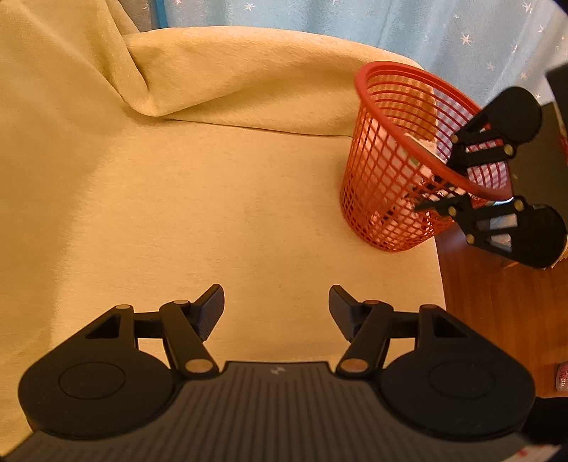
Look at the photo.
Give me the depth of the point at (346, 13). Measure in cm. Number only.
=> 36.1
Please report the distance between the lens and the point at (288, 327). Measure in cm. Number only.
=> 28.5
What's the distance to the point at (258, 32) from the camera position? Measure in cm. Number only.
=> 28.8
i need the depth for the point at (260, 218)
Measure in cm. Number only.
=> 34.1
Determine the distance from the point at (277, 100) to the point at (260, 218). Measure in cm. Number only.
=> 20.2
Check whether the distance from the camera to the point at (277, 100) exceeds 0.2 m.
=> yep
